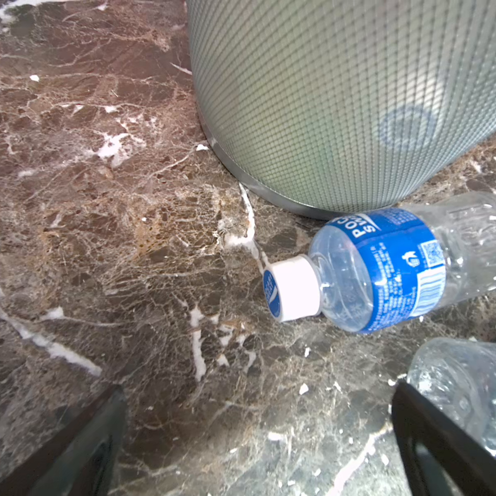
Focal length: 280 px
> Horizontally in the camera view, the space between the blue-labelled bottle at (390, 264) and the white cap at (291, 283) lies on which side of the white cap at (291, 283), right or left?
right
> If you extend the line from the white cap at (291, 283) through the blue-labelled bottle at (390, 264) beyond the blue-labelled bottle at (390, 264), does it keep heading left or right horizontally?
right
